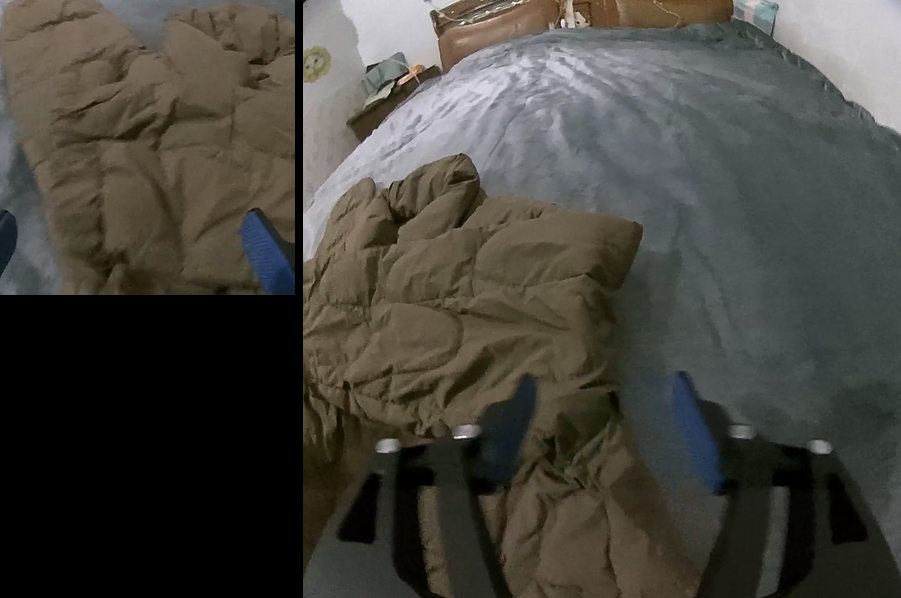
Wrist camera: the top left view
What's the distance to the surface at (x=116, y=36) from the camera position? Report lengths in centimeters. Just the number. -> 32.2
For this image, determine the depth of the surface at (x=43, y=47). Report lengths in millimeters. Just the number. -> 325
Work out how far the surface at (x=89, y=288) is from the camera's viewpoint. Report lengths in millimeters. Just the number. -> 187
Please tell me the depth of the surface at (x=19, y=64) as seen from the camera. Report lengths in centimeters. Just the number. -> 31.4
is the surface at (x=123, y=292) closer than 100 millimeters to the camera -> no
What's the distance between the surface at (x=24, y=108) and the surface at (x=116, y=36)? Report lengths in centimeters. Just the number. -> 13.2
